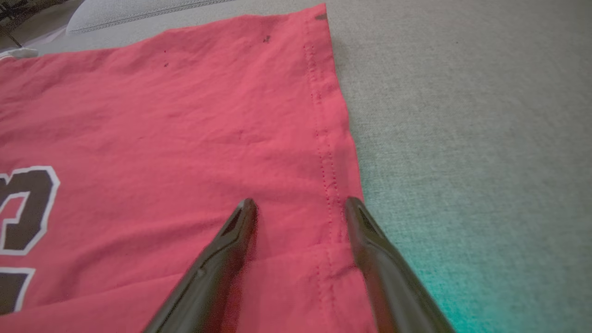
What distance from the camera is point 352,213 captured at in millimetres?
92

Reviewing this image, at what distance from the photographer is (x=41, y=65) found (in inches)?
7.73

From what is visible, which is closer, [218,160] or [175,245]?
[175,245]

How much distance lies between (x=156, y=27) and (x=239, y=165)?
22.6 centimetres

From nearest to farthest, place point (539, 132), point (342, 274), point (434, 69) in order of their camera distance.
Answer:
point (342, 274)
point (539, 132)
point (434, 69)

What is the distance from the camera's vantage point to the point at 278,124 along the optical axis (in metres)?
0.132

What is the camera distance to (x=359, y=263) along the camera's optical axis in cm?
8.5

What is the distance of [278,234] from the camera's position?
0.327 ft

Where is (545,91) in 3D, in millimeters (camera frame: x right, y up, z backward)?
(142, 42, -123)

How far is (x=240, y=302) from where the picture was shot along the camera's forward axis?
0.279 ft

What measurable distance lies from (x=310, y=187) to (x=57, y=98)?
8.59 inches

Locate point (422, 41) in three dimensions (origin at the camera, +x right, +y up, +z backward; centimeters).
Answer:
(9.0, 8.8, -16.0)

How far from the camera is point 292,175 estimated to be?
0.366 ft

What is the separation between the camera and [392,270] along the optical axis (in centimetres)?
6.9

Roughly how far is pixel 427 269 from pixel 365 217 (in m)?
0.031

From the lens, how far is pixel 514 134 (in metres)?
0.113

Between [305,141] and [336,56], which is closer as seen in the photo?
[305,141]

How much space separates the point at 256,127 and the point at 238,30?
99 millimetres

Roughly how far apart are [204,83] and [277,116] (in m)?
0.066

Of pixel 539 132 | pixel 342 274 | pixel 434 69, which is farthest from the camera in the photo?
pixel 434 69

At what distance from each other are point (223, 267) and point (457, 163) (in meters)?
0.112

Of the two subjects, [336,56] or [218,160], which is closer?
[218,160]

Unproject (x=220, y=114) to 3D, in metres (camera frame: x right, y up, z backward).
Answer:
(-0.046, 0.032, -0.143)
